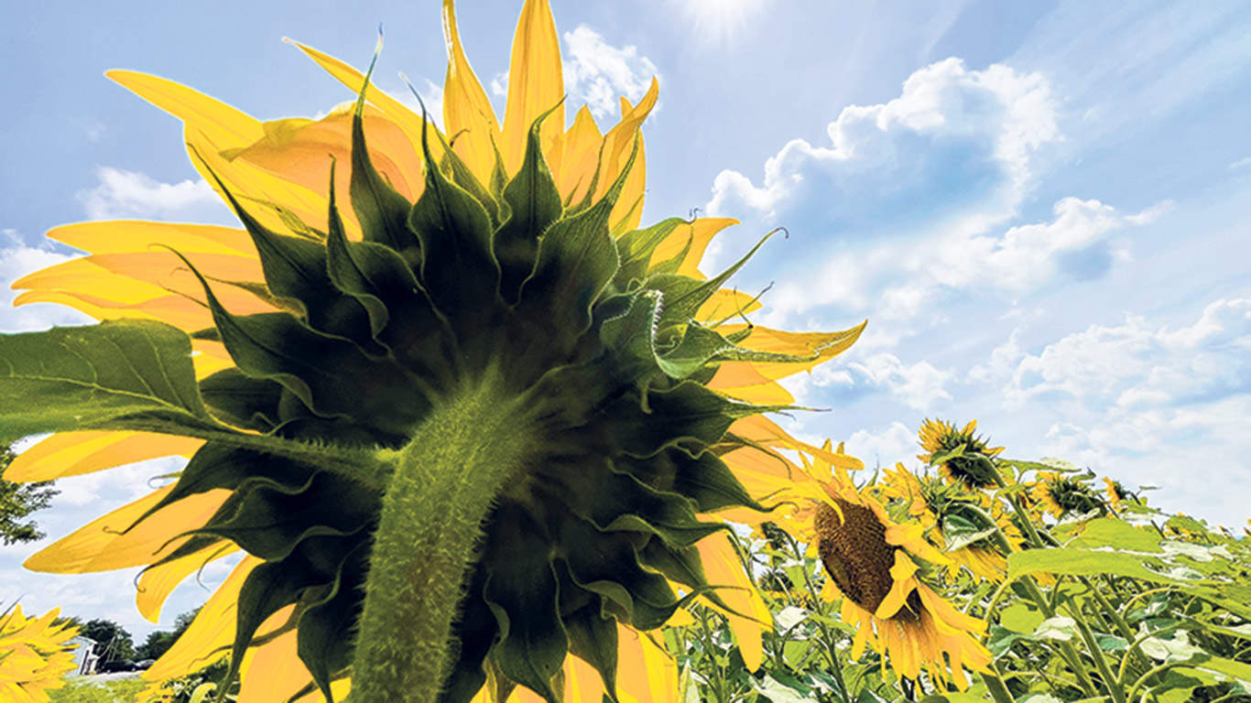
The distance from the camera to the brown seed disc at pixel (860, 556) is 62.8 cm.
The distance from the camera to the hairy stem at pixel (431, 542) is 21.3 cm.
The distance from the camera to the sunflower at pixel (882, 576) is 61.4 cm.
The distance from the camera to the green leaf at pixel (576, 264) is 24.2 cm.
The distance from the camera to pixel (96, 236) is 26.7 cm.
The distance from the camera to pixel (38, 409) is 18.4 cm.
